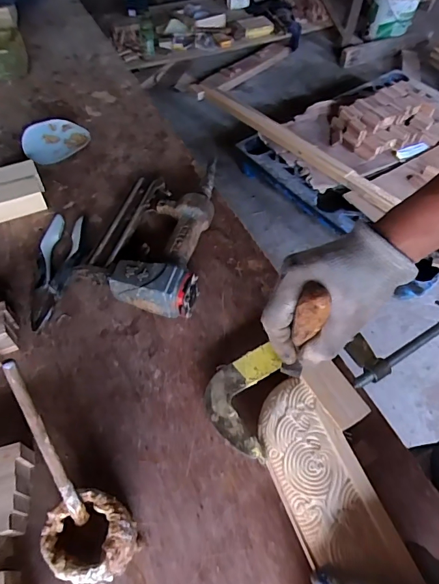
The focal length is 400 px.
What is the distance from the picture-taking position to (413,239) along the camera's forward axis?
334 mm

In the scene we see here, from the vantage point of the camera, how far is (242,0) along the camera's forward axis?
2.330 m

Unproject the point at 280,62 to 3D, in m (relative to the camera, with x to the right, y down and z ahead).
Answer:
(0.355, -1.344, 2.358)

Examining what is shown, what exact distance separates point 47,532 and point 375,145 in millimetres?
1816

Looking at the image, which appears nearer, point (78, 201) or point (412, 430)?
point (78, 201)

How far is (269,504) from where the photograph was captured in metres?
0.422

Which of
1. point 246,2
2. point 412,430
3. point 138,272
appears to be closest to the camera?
point 138,272

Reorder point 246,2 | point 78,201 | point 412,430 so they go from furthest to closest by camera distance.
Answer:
point 246,2 → point 412,430 → point 78,201

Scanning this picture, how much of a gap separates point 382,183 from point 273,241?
491mm

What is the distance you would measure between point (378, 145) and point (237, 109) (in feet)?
2.097

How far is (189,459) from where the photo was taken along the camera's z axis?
44.2 cm

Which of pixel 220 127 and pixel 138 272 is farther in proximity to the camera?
pixel 220 127

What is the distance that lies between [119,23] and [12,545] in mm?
2097

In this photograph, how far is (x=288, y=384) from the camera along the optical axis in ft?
1.481

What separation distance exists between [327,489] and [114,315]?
326 millimetres

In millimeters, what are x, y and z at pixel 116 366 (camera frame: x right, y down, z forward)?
(-127, 92, 499)

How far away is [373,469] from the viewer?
0.431m

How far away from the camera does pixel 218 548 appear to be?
39.6 cm

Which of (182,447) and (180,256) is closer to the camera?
(182,447)

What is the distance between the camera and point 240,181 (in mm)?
1762

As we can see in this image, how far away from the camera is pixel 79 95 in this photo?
788 mm

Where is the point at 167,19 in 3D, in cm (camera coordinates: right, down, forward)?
(-25.9, -134.6, 199.5)

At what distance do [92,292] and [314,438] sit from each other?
13.50 inches
